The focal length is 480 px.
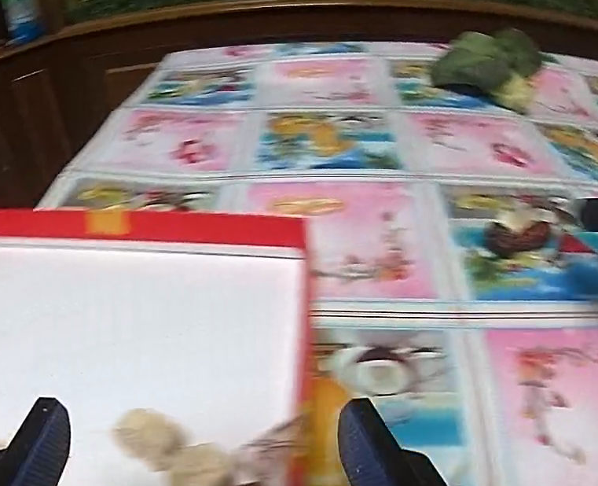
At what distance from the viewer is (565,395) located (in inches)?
8.27

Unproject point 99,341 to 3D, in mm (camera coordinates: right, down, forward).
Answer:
(-102, 51, 232)

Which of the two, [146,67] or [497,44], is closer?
[497,44]

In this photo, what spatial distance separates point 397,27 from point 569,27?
1.803ft

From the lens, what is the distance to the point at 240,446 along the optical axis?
0.622 feet

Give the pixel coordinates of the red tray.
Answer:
(292, 376)

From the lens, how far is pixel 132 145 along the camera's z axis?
42.7 cm

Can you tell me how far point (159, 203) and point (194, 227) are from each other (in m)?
0.083

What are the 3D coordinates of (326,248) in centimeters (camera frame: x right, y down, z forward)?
(1.7, 0.4, 30.7)

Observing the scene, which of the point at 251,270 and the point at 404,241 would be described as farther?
the point at 404,241

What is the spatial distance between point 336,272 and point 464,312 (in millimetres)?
80

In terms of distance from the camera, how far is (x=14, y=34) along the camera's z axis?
3.968 ft

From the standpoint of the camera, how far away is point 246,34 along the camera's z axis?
4.155ft

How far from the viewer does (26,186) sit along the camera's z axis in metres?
1.390

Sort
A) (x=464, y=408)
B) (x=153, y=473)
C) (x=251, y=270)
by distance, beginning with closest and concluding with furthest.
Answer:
(x=153, y=473) < (x=464, y=408) < (x=251, y=270)

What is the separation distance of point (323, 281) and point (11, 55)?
1.355 m

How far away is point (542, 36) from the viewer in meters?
1.218

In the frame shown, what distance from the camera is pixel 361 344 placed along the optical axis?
24.3 cm
